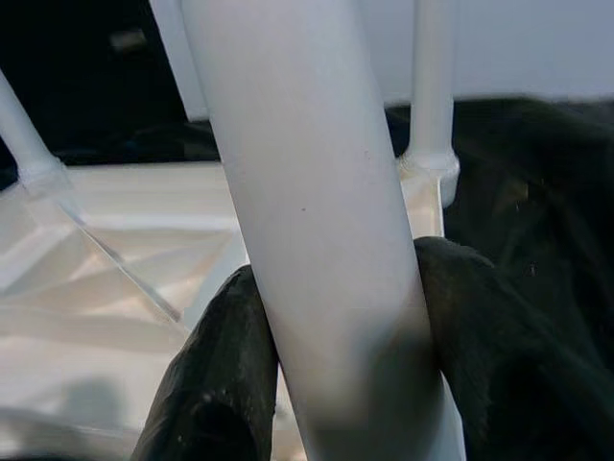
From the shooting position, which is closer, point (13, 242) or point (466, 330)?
point (466, 330)

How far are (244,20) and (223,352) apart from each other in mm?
57

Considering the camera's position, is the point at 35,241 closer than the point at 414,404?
No

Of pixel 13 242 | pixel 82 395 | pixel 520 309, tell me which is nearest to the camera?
pixel 520 309

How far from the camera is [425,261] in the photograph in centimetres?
7.9

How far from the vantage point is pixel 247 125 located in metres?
0.07

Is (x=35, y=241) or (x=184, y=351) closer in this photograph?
(x=184, y=351)

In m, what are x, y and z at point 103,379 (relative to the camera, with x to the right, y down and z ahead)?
(-0.136, 0.103, 0.259)

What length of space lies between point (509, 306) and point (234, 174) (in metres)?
0.05

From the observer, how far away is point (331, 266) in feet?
0.23

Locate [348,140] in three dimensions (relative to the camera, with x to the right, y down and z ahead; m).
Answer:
(0.008, -0.015, 0.070)

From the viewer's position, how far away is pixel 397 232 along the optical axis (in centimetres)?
7.5

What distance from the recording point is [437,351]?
0.07 metres

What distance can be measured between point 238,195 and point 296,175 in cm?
1.4

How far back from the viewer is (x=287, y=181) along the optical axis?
2.77 inches

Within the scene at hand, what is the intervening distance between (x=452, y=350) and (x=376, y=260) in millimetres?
20

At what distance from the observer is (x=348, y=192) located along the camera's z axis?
0.230ft

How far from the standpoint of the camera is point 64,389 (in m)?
0.25

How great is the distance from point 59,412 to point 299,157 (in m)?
0.26

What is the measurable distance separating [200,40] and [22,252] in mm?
374

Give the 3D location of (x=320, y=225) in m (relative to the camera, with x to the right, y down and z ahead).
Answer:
(0.002, 0.000, 0.070)

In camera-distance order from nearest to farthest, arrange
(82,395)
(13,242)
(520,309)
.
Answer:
(520,309), (82,395), (13,242)

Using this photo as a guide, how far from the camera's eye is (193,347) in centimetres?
6.5
